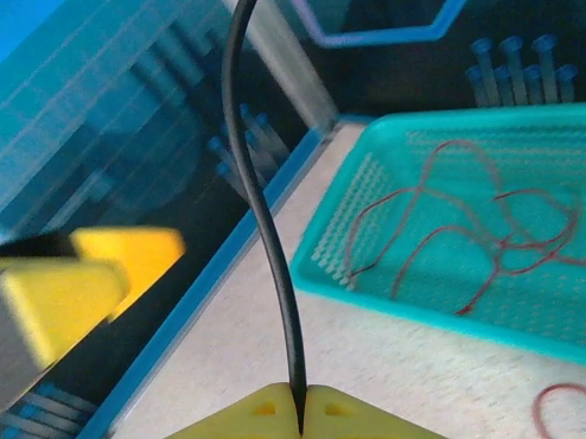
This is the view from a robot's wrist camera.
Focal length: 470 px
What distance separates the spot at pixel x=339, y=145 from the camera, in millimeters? 799
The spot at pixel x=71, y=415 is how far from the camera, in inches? 27.3
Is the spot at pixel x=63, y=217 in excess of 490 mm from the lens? Yes
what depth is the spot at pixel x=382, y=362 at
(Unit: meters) 0.512
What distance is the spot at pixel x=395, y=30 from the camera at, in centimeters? 62.7
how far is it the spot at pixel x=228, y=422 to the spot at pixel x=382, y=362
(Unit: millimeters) 469
